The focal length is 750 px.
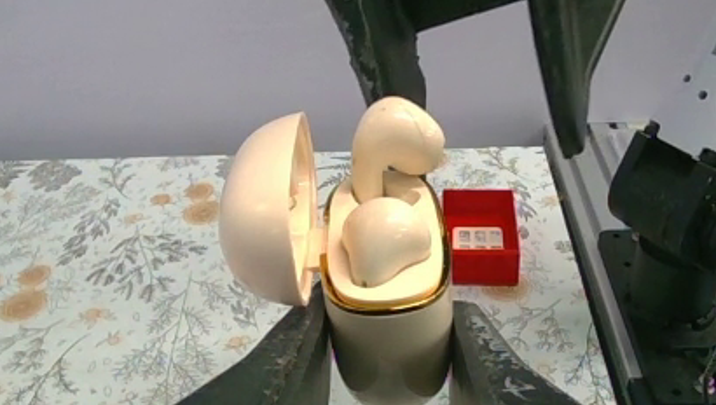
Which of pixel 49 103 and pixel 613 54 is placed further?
pixel 49 103

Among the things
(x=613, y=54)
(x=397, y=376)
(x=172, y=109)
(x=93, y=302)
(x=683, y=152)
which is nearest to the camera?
(x=397, y=376)

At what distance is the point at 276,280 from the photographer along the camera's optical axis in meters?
0.120

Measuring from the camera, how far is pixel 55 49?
81.6 cm

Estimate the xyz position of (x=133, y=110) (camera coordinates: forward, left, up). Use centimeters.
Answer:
(85.1, 24.8, 10.1)

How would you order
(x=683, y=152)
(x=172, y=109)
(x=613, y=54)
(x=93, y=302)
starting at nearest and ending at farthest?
(x=683, y=152) < (x=93, y=302) < (x=613, y=54) < (x=172, y=109)

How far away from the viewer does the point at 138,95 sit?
84.0cm

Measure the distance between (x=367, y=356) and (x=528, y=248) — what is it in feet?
1.802

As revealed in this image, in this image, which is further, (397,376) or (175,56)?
(175,56)

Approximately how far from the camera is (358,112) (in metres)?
0.843

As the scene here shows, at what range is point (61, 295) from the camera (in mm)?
648

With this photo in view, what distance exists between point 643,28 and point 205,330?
0.535 metres

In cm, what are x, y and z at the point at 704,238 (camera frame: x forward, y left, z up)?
(47.6, -22.6, -2.3)

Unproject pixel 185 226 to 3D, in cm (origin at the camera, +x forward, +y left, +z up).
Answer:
(72.2, 16.2, -2.3)

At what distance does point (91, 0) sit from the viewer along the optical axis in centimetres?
78.7

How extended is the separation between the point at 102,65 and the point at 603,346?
0.589m

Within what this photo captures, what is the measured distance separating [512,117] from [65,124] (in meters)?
0.502

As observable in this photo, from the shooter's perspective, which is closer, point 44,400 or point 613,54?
point 44,400

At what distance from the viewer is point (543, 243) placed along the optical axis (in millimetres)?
659

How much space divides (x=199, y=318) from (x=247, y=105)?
307 mm

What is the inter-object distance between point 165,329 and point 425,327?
51.2cm

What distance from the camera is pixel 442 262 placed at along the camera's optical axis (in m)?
0.128

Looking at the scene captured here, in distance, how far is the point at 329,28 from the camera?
79.4 cm
